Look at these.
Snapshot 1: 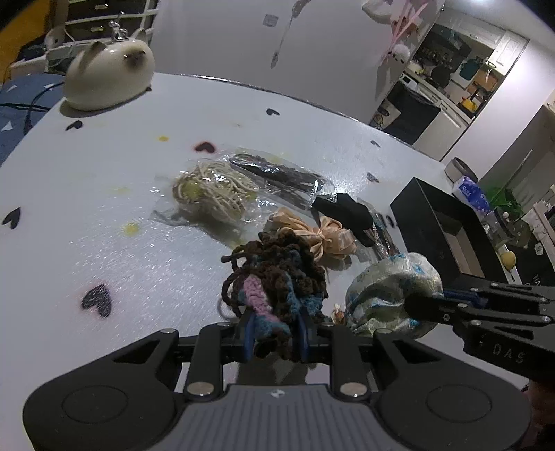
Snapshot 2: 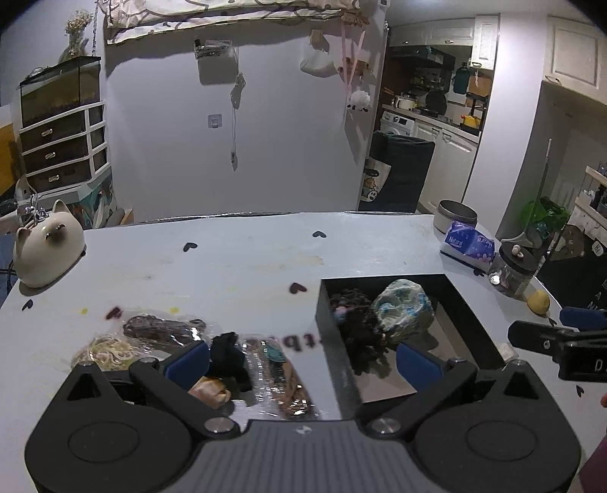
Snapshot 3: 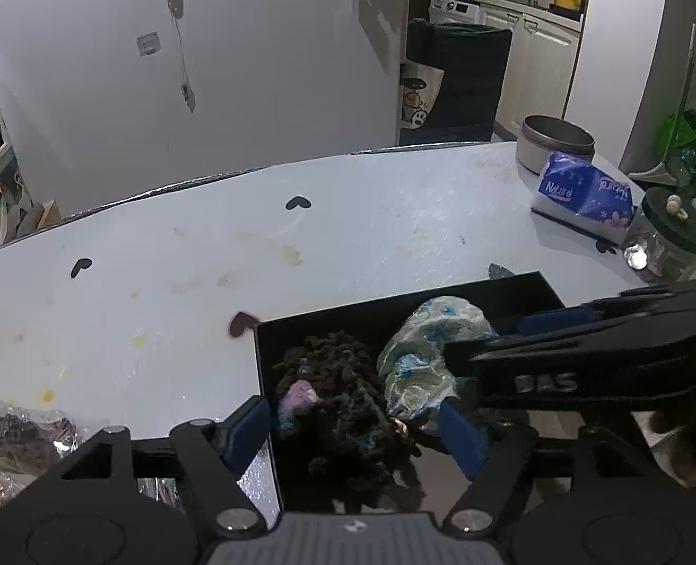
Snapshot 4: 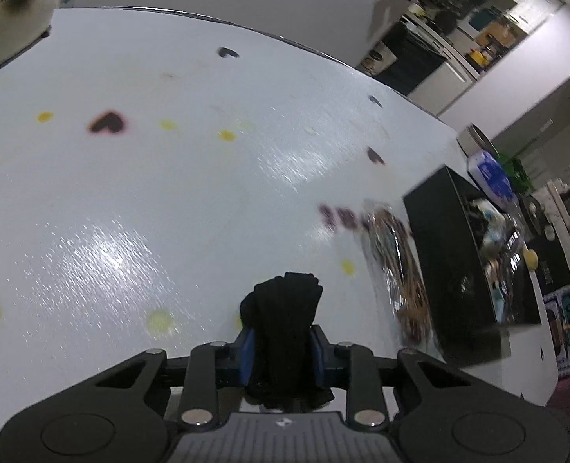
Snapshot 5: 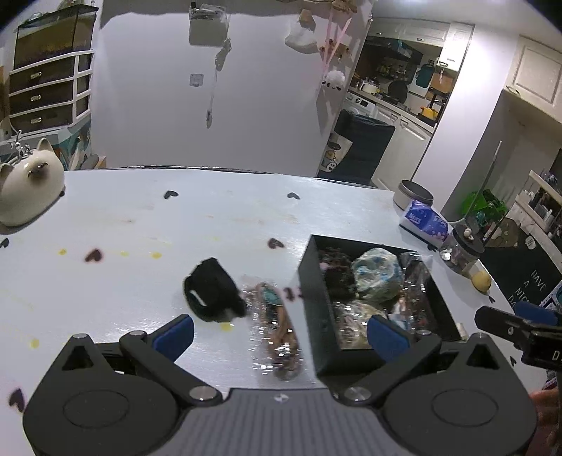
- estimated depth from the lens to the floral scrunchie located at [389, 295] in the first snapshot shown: 18 cm
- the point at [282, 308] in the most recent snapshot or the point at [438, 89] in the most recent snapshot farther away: the point at [438, 89] in the most recent snapshot
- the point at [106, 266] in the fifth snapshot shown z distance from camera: 31 cm
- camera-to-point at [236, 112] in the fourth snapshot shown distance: 26 cm
